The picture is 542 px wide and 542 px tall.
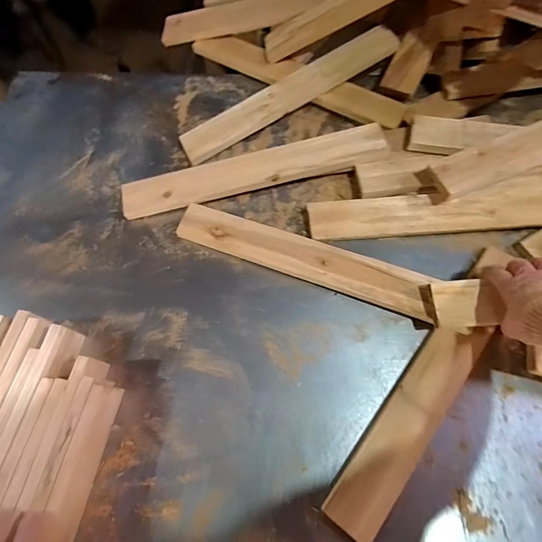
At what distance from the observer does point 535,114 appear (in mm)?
742

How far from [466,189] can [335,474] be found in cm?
49.4

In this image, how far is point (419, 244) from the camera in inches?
24.72

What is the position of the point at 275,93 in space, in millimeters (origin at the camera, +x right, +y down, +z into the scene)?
(8, -370, 743)

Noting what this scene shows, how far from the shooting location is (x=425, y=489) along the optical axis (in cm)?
48.8

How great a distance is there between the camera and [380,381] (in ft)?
1.804

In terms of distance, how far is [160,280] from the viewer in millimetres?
624

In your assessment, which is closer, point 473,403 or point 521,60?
point 473,403

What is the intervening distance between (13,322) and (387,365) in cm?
57.6

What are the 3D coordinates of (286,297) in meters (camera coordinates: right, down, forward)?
(0.025, 0.043, 0.593)

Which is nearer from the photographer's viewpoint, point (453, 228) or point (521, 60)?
point (453, 228)

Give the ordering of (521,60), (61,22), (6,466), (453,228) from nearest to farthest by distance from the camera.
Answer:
1. (6,466)
2. (453,228)
3. (521,60)
4. (61,22)

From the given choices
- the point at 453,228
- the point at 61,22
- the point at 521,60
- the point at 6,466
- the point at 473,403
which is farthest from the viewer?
the point at 61,22

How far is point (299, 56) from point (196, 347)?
66.0 centimetres

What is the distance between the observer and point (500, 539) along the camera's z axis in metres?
0.470

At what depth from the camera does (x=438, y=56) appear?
75.1 centimetres

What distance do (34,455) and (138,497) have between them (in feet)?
0.486

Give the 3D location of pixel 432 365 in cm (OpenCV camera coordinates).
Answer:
(24.4, 14.3, 53.7)

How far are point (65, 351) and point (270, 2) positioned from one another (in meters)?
0.830

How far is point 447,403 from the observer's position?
1.686 ft

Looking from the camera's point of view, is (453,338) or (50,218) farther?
(50,218)

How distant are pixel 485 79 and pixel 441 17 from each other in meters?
0.148

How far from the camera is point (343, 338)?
0.572 meters
